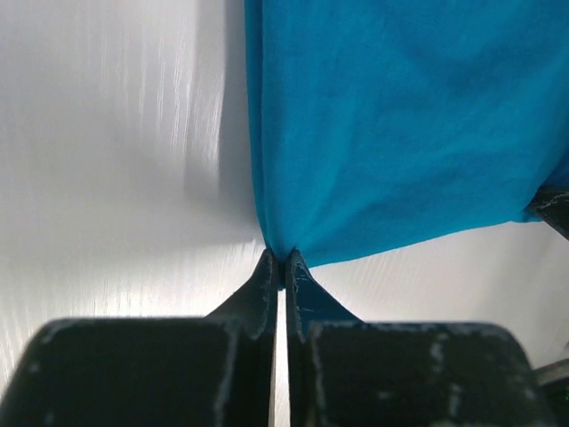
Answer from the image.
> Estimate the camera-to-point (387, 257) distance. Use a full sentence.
Looking through the camera, point (387, 257) is about 204 mm away.
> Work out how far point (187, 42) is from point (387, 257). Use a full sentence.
The direct distance between point (187, 42) and point (387, 257) works out to 152 mm.
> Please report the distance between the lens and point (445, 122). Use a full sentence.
The distance from the camera to point (445, 122) is 164 mm.
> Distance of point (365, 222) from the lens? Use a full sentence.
From the lens, point (365, 222) is about 172 mm away.
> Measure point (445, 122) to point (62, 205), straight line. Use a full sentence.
A straight line from point (445, 122) to point (62, 205) would be 164 mm long.
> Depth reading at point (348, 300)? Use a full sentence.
From the lens, point (348, 300) is about 206 mm away.
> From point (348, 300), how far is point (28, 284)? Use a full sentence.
distance from point (348, 300) to point (28, 284) is roughly 156 mm
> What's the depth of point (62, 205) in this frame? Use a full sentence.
Measured from the camera, point (62, 205) is 118 mm away.
